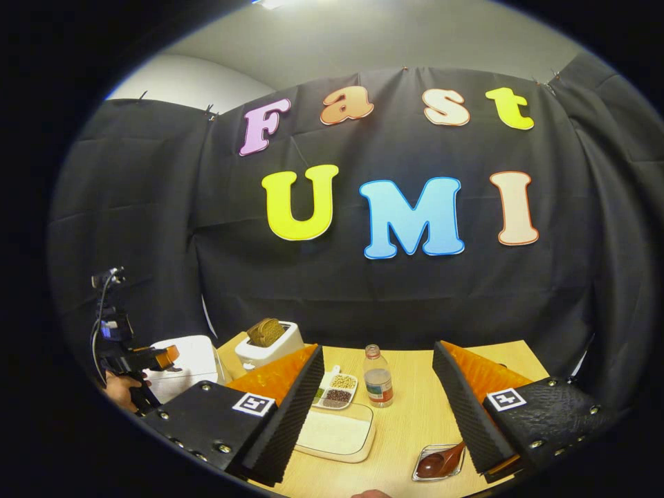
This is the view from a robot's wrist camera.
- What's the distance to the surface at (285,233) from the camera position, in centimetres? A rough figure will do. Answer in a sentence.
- The distance between the lens and the surface at (285,233) is 82 cm.
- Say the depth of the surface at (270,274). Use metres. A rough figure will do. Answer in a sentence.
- The depth of the surface at (270,274) is 0.87 m.
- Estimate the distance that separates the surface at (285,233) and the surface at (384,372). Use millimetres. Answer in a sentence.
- As the crow flies, the surface at (285,233) to the surface at (384,372) is 627 mm.
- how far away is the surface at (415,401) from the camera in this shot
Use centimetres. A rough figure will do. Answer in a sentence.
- Along the camera's viewing axis, the surface at (415,401) is 39 cm out.
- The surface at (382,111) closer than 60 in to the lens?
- Yes.
